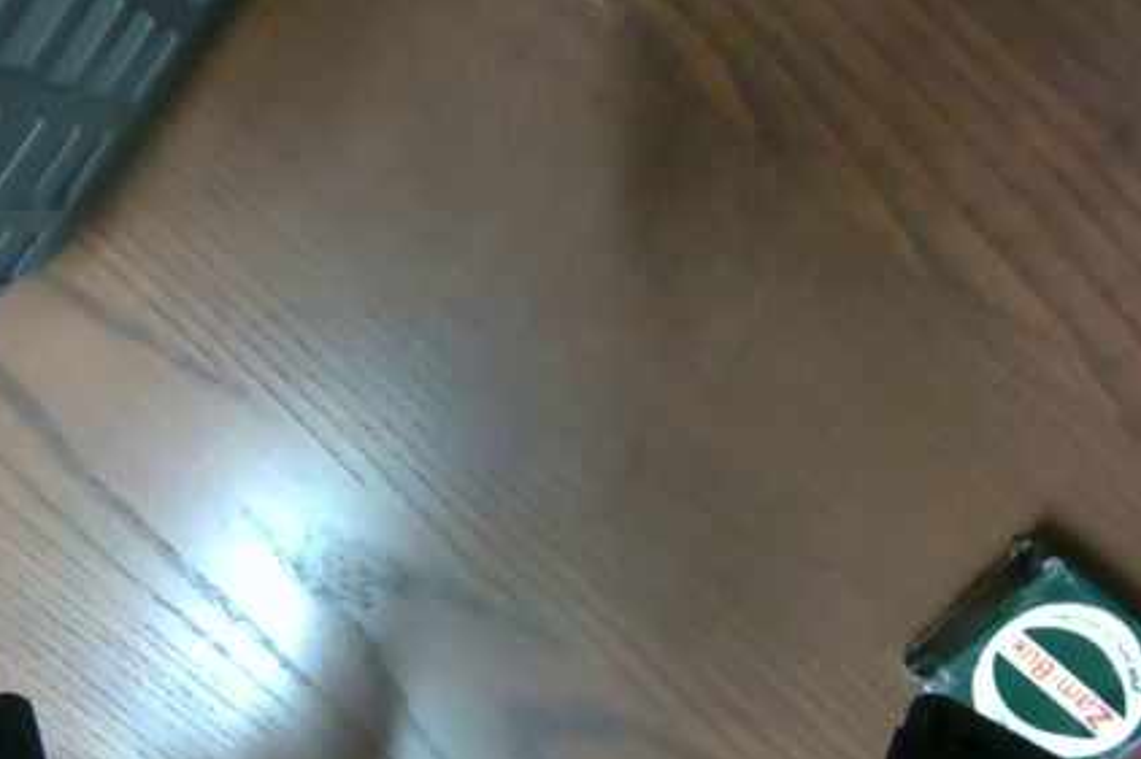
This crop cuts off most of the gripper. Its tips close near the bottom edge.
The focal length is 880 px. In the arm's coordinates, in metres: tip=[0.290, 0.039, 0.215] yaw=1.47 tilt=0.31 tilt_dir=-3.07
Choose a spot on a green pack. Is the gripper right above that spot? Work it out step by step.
Green pack: at (1036, 652)
Where the gripper would land: (488, 440)
Offset right in the picture ≈ 0.184 m
Offset up in the picture ≈ -0.063 m
Picture right, in the arm's axes = (cos(yaw), sin(yaw)) = (cos(1.47), sin(1.47)) = (0.101, 0.995)
Picture up, in the arm's axes = (-sin(yaw), cos(yaw)) = (-0.995, 0.101)
Move = offset right * picture right + offset up * picture up = 0.184 * (0.101, 0.995) + (-0.063) * (-0.995, 0.101) = (0.081, 0.177) m
New position = tip + move = (0.290, 0.039) + (0.081, 0.177) = (0.371, 0.216) m
Distance to move = sqrt(0.081^2 + 0.177^2) = 0.195 m
Lined up (within 0.02 m)? 0.195 >= 0.02, so no
